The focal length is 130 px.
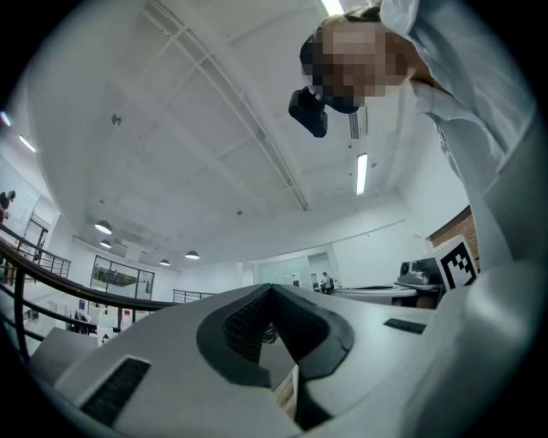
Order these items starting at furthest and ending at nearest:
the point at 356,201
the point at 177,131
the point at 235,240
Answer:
the point at 235,240
the point at 356,201
the point at 177,131

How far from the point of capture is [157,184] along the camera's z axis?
282.6 centimetres

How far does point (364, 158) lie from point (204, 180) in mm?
3607

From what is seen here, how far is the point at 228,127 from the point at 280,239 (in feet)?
11.17

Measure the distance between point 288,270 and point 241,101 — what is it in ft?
19.45

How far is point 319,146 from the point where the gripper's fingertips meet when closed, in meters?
2.83

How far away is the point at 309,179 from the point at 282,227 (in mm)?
1886

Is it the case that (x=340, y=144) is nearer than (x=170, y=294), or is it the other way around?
(x=340, y=144)

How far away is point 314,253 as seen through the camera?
17.351ft

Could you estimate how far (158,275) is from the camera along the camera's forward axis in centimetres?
532.1

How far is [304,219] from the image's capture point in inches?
162.49

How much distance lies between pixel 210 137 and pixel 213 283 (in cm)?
547.0

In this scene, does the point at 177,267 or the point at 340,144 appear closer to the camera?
the point at 340,144

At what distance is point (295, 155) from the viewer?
2526mm

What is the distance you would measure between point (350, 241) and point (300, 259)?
267.5 centimetres

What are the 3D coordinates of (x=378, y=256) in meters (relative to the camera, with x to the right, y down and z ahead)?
(2.873, 1.059, 2.932)

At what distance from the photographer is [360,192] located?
2715 millimetres

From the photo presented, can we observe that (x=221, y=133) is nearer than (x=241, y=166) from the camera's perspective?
Yes

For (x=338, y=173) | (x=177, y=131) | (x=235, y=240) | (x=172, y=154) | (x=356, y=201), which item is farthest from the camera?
(x=235, y=240)

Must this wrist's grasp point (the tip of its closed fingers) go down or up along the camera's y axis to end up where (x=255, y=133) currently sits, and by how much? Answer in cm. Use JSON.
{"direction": "up", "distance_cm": 154.8}

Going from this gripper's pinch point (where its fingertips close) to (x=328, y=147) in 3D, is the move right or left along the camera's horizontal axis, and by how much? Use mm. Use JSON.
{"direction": "right", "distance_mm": 1099}

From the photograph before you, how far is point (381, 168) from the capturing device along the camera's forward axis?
8.520ft

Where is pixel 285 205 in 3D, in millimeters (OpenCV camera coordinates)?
(382, -414, 4281)

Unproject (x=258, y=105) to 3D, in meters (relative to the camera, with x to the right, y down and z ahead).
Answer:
(-0.240, -1.695, 1.570)

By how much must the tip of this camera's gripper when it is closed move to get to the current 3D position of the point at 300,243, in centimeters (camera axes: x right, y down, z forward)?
(82.2, 73.2, 379.3)

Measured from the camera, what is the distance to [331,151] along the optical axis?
241.7 centimetres

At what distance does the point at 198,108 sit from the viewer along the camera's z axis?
160.5 cm
